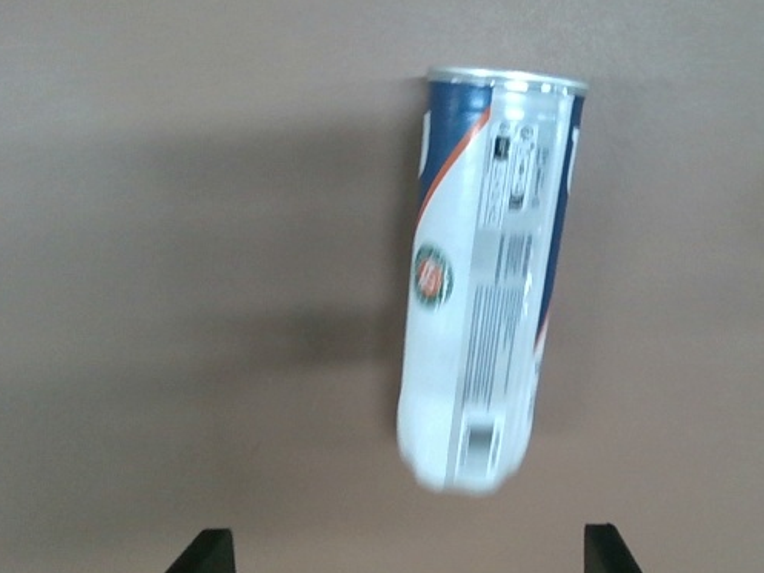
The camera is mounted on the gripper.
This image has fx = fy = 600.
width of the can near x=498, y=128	65 millimeters
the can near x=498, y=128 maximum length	204 millimeters
